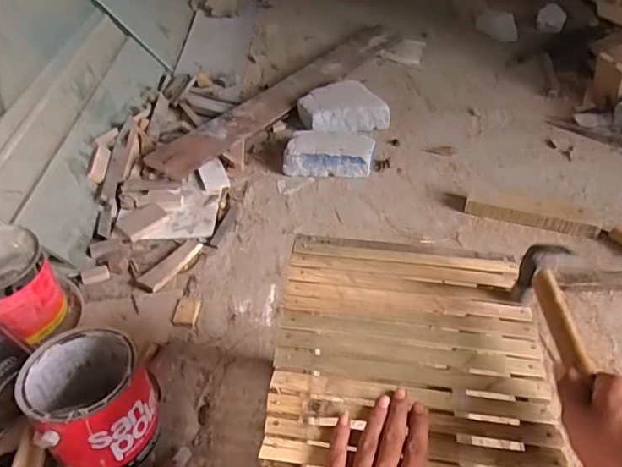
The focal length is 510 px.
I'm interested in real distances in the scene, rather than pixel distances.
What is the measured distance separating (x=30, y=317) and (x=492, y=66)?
1463 mm

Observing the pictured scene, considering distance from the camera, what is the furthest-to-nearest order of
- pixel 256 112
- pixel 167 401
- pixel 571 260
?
pixel 256 112 → pixel 571 260 → pixel 167 401

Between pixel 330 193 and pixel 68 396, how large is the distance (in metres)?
0.682

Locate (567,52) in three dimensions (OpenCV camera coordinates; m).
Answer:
(0.801, -0.564, 1.605)

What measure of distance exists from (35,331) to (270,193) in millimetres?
557

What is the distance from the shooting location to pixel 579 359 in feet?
1.446

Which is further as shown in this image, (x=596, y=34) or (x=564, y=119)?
(x=596, y=34)

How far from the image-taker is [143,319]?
0.926 meters

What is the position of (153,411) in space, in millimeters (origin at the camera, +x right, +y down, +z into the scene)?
(-224, 253, 731)

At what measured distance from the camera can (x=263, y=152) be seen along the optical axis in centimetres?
133.3

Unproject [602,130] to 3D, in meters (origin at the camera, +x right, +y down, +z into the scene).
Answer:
(0.751, -0.265, 1.327)

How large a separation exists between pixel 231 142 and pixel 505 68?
92.2 cm

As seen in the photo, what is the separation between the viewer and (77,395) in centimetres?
77.0

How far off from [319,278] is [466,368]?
179 mm

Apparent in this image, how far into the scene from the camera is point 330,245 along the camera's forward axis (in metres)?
0.627

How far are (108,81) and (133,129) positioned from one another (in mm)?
182

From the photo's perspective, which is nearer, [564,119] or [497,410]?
[497,410]

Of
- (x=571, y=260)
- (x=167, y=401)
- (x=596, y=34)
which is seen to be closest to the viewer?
(x=167, y=401)

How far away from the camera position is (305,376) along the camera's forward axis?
49.4 centimetres

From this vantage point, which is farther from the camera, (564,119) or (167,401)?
(564,119)

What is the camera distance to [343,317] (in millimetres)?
543

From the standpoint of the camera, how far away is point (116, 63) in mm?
1450

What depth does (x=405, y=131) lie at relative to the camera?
53.89 inches
